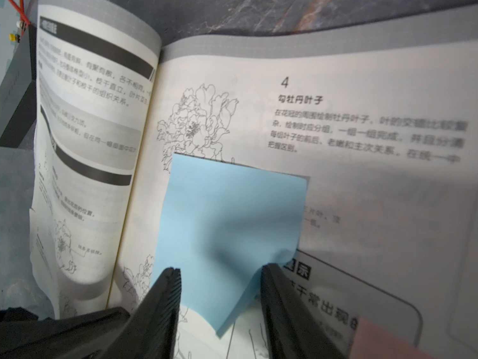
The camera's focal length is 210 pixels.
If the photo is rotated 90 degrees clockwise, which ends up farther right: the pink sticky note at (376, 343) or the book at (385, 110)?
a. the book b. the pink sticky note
a
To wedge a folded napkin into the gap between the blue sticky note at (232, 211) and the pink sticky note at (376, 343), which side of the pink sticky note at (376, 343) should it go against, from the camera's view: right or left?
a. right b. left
b
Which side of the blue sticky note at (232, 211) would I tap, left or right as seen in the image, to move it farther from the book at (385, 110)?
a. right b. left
a
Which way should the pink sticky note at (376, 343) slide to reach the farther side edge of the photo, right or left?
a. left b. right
a
